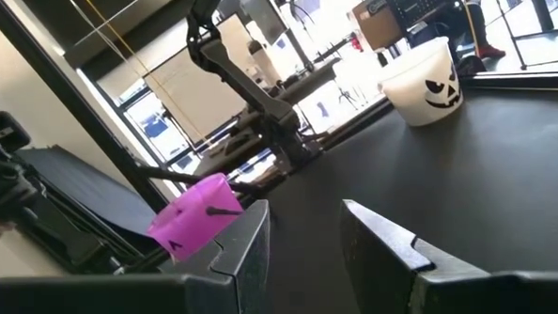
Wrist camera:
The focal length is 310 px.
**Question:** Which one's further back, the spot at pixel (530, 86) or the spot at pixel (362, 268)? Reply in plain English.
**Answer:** Between the spot at pixel (530, 86) and the spot at pixel (362, 268), the object deeper in the scene is the spot at pixel (530, 86).

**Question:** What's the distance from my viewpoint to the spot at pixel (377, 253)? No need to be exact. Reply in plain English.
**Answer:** Looking through the camera, the spot at pixel (377, 253) is about 73mm away.

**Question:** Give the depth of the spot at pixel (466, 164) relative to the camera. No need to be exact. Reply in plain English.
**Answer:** The camera is separated from the spot at pixel (466, 164) by 410mm.

